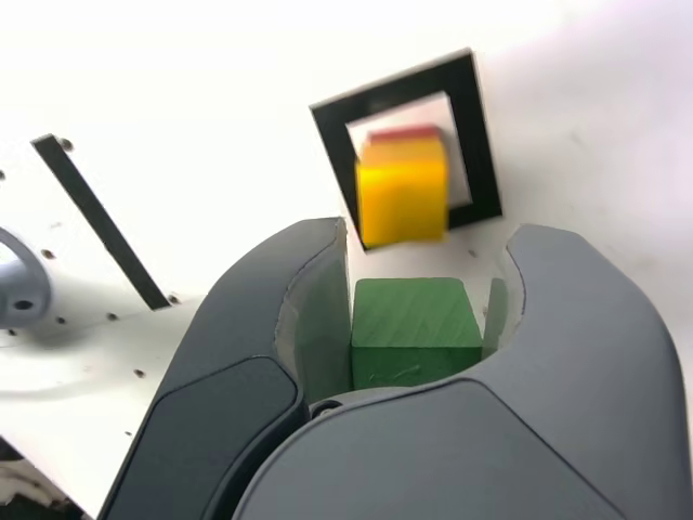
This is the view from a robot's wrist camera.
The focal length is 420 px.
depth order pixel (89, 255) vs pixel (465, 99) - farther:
pixel (89, 255)
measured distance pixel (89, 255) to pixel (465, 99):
298 millimeters
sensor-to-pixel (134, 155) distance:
284 millimeters
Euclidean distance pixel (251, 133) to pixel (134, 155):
85 millimeters
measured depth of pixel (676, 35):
219 millimeters
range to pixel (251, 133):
268 millimeters
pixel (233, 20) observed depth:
236 millimeters
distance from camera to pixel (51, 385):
420 millimeters
